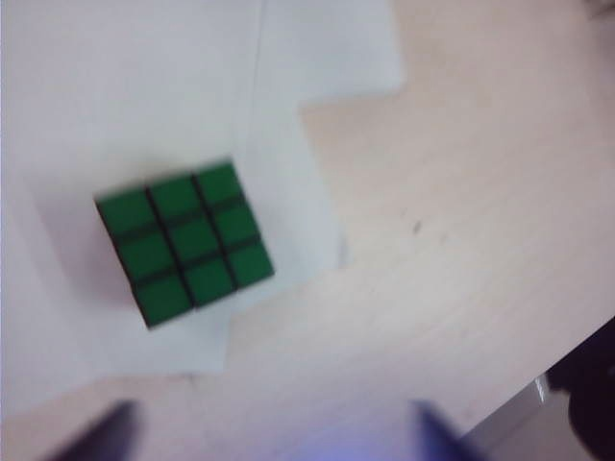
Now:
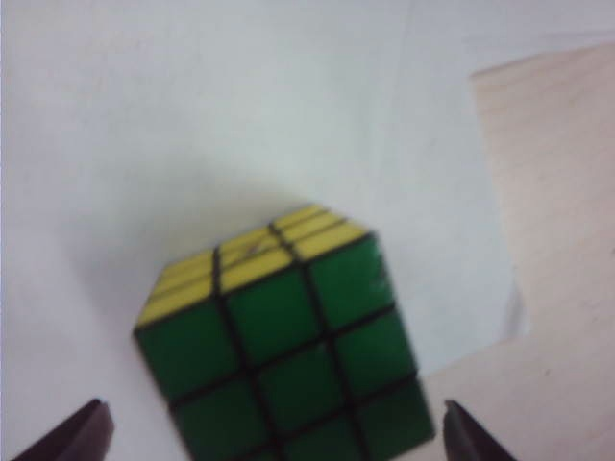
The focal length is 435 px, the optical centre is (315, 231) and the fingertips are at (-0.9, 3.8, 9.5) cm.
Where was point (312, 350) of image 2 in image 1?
[199, 218]
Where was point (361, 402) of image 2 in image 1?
[229, 250]
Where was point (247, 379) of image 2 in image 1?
[162, 231]
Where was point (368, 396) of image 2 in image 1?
[233, 246]
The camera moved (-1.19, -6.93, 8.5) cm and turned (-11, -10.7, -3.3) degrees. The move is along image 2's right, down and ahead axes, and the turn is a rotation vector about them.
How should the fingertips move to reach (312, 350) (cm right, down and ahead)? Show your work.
In image 1: (199, 218)
Lens distortion: small
With the camera's turn undone = (199, 218) rotated by (11, 10.7, 3.3) degrees = (285, 130)
Parallax in y = 130 - 350 = -220 px
Pixels from centre = 130 - 231 = -101 px
Depth = (focal length * move down - pixels from centre * move ahead) / parallax = (435 * (-6.93) - (-101) * 8.5) / (-220) = (-3014.55 - (-858.5)) / (-220) = -2156.05 / (-220) = 9.8 cm
Right of the camera = (x - centre x) * depth / focal length = (312 - 315) * 9.8 / 435 = -0.1 cm
Down from the camera = (y - centre y) * depth / focal length = (350 - 231) * 9.8 / 435 = 2.7 cm
Offset = (right, down, depth) - fingertips = (-0.1, 2.7, 9.8) - (-0.9, 3.8, 9.5) = (0.8, -1.1, 0.3) cm
Would closing now pinch that exact spot? maybe
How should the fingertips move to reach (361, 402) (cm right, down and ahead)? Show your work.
In image 1: (229, 250)
Lens distortion: small
With the camera's turn undone = (229, 250) rotated by (11, 10.7, 3.3) degrees = (313, 164)
Parallax in y = 164 - 402 = -238 px
Pixels from centre = 164 - 231 = -67 px
Depth = (focal length * move down - pixels from centre * move ahead) / parallax = (435 * (-6.93) - (-67) * 8.5) / (-238) = (-3014.55 - (-569.5)) / (-238) = -2445.05 / (-238) = 10.3 cm
Right of the camera = (x - centre x) * depth / focal length = (361 - 315) * 10.3 / 435 = 1.1 cm
Down from the camera = (y - centre y) * depth / focal length = (402 - 231) * 10.3 / 435 = 4.0 cm
Offset = (right, down, depth) - fingertips = (1.1, 4.0, 10.3) - (-0.9, 3.8, 9.5) = (2.0, 0.2, 0.8) cm
Would closing now pinch that exact spot? maybe
